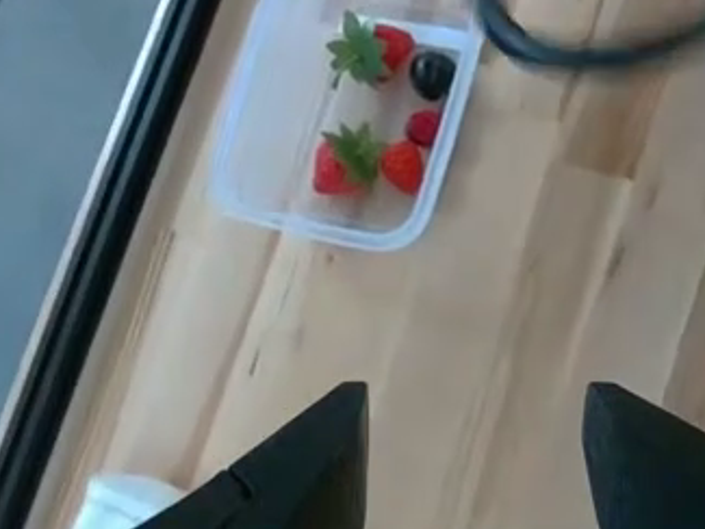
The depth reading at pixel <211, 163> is 433mm.
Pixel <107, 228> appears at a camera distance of 431mm.
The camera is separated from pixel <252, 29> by 445mm.
